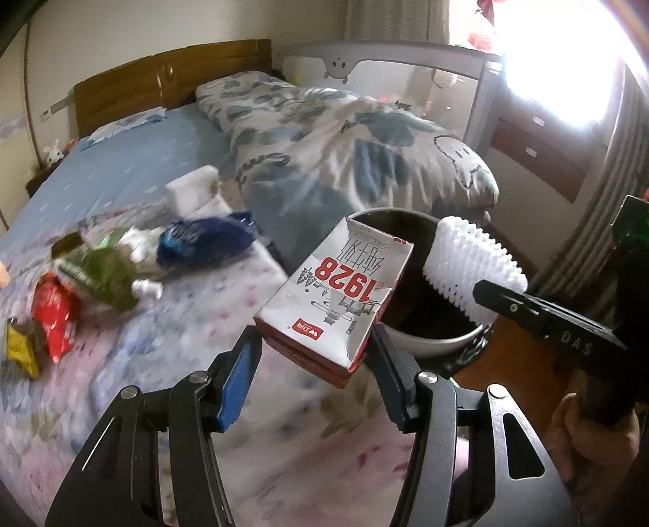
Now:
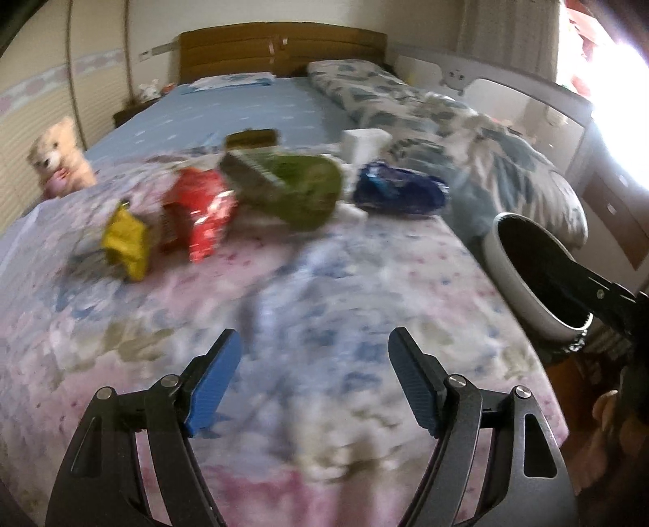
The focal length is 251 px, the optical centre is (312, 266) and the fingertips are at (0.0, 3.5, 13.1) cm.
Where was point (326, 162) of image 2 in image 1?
[113, 251]
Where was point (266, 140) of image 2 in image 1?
[73, 243]
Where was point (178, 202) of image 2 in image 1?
[35, 317]
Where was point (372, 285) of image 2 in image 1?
[173, 355]
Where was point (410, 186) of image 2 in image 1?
[207, 236]
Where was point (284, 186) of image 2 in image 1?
[92, 282]
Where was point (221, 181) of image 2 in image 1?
[57, 288]
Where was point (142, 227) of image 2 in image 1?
[24, 338]
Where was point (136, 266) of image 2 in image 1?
[32, 368]
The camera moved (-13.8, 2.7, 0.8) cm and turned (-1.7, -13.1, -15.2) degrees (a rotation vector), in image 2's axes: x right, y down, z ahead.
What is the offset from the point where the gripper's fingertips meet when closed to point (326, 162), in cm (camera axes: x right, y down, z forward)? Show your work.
In image 1: (113, 251)
Lens distortion: too large to triangulate
Depth by eye: about 20.0 cm
Right of the camera: about 1.2 cm
Down from the camera: about -8.8 cm
From the fingertips = (right, down, depth) - fingertips = (1.2, -8.8, 20.0) - (0.0, 3.5, 13.1) = (1.2, -12.3, 6.9) cm
Would the fingertips close on that exact spot? no
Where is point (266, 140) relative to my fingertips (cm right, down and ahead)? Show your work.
In image 1: (73, 243)
Lens distortion: too large to triangulate
Depth by eye: about 20.2 cm
Right of the camera: about -4.1 cm
Down from the camera: about -11.3 cm
From the fingertips = (right, down, depth) - fingertips = (-4.1, -11.3, 20.2) - (0.0, 3.5, 13.1) = (-4.1, -14.8, 7.1) cm
Would the fingertips close on that exact spot? no
